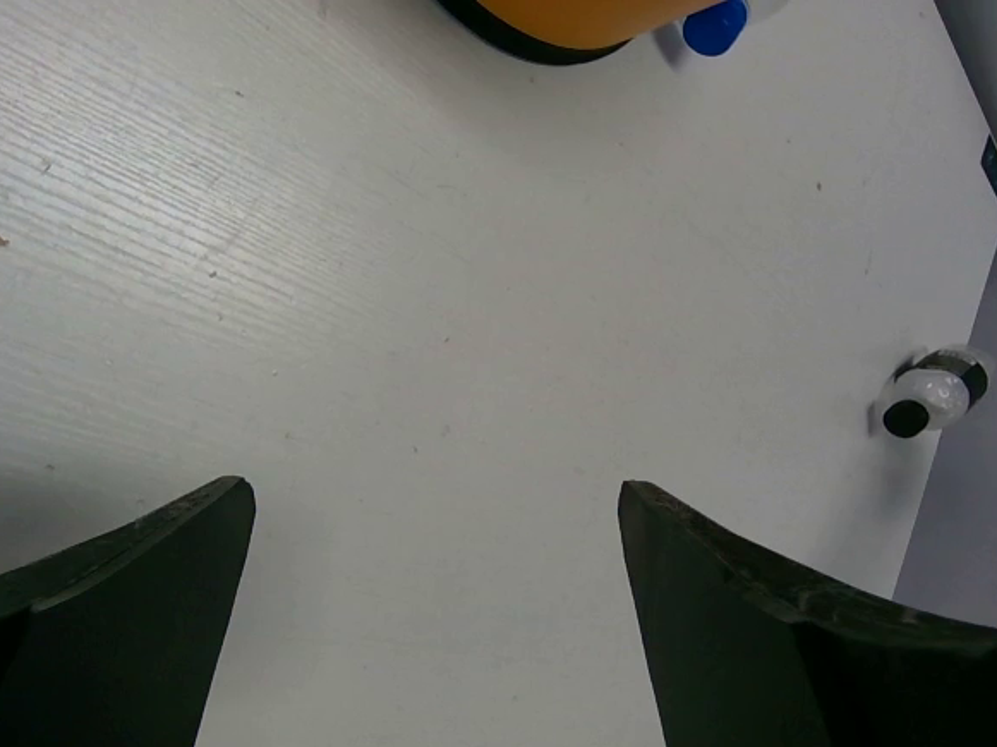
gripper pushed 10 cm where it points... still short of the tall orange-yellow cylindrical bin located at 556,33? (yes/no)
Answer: yes
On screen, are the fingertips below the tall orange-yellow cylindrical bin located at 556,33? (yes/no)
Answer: yes
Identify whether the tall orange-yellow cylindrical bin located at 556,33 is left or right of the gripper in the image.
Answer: right
